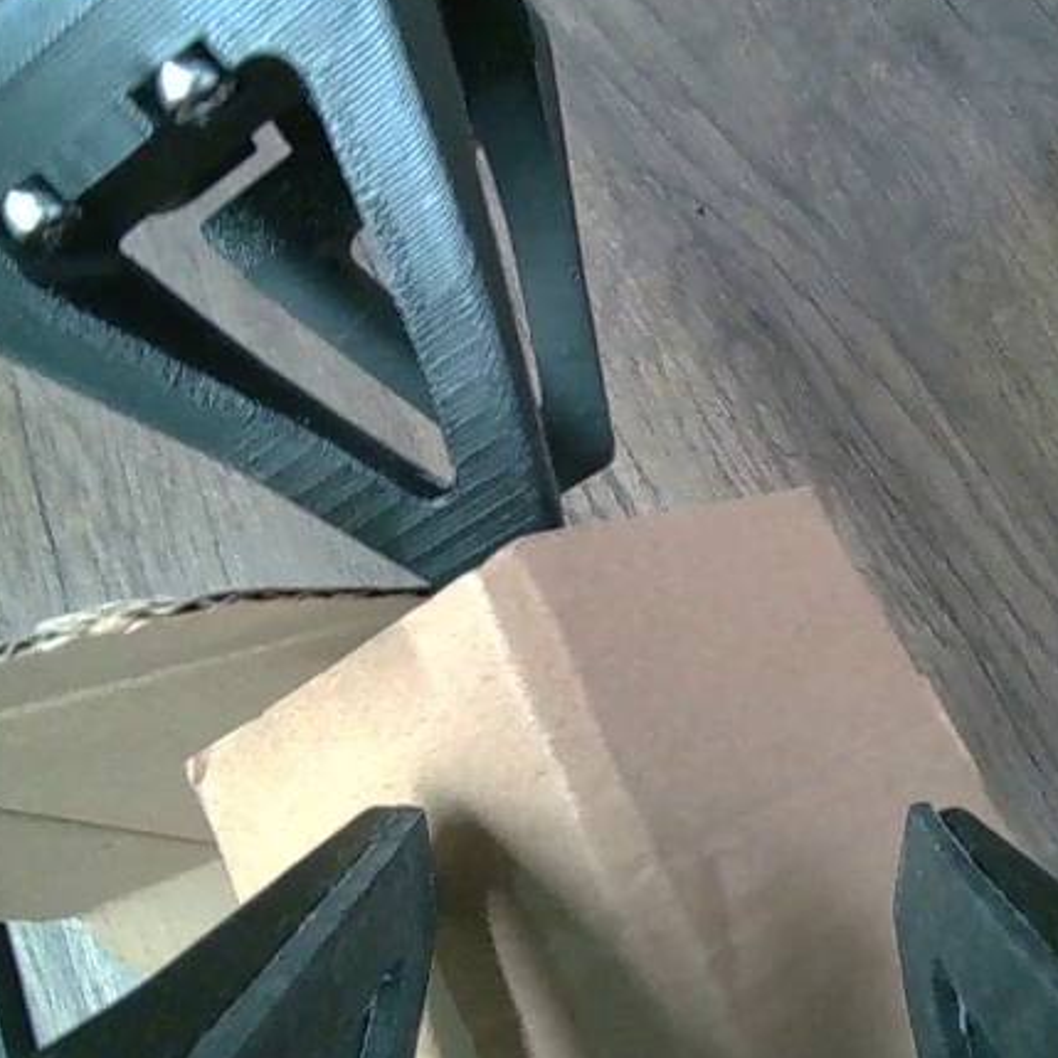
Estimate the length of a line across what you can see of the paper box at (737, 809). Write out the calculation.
Real span ≈ 7.2 cm
Opposite edges: (432, 999), (931, 690)
Span in the image = √((931 - 432)² + (999 - 690)²) = 587 px
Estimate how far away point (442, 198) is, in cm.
9.8
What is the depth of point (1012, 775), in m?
0.294
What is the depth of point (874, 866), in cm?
10.8
